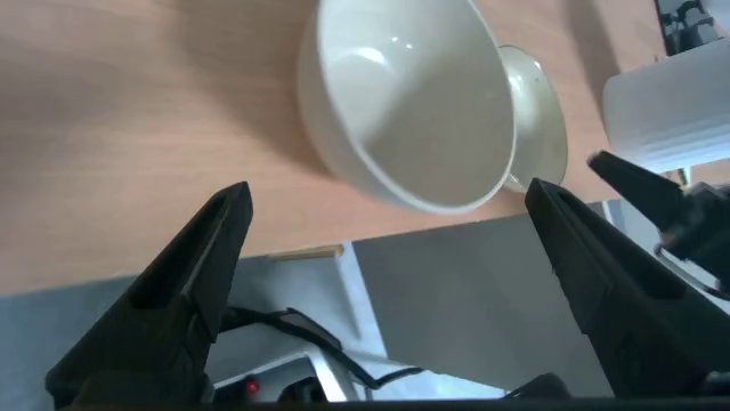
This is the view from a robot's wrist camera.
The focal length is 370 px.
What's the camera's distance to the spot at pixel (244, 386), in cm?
67.2 centimeters
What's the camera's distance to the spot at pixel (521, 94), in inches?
13.7 inches
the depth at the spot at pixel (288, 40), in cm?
19.6 centimeters
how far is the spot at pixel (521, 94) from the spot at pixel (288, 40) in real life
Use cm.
24.2 centimeters
